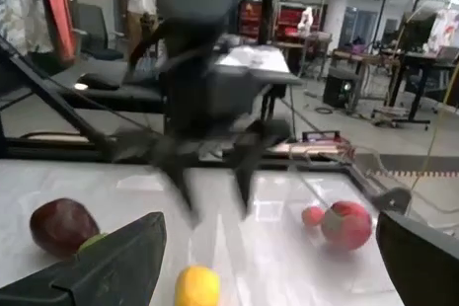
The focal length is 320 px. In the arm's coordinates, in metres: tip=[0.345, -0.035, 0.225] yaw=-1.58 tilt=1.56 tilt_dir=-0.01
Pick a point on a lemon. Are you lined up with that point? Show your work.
Lemon: at (196, 293)
Going straight down, the gripper lands: below the picture
Offset right in the picture ≈ -0.034 m
Offset up in the picture ≈ 0.163 m
Picture right, in the arm's axes = (cos(yaw), sin(yaw)) = (cos(-1.58), sin(-1.58)) = (-0.009, -1.000)
Picture up, in the arm's axes = (-sin(yaw), cos(yaw)) = (1.000, -0.009)
Move = offset right · picture right + offset up · picture up = -0.034 · (-0.009, -1.000) + 0.163 · (1.000, -0.009) = (0.163, 0.033) m
Target = tip + move = (0.345, -0.035) + (0.163, 0.033) = (0.508, -0.002) m
Length of the move = √(0.163² + 0.033²) = 0.166 m
Lined up (within 0.02 m)? 0.166 ≥ 0.02, so no
